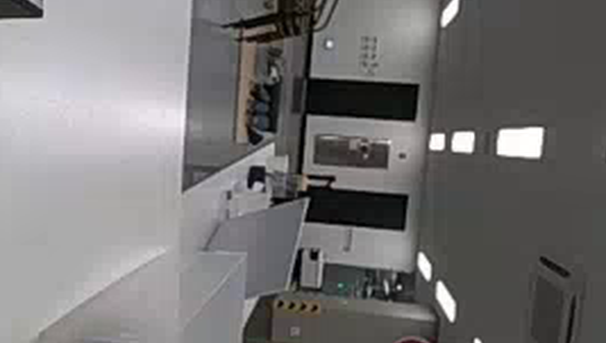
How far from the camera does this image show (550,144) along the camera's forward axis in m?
4.42

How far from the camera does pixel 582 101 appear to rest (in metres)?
3.91

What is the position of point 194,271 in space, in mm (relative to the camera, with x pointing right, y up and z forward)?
(-107, -98, 471)

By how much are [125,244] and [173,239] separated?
0.12 metres

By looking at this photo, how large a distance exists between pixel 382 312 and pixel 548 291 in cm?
450.9

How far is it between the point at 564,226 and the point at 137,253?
415.3 centimetres

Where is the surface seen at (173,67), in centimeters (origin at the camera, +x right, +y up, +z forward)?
(-14.5, 11.6, 54.5)

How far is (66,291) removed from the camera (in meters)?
0.36

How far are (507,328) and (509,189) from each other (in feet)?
4.74

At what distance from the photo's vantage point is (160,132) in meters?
0.52

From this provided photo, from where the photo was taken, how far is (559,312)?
150.03 inches

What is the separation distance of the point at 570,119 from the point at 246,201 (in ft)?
11.71

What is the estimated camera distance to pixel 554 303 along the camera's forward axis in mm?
3910

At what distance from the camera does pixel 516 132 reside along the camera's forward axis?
5.32 meters

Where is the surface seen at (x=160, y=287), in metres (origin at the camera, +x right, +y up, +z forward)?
(-0.125, -0.101, 0.418)

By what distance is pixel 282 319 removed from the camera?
8322 mm

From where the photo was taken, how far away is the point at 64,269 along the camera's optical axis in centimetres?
35.6
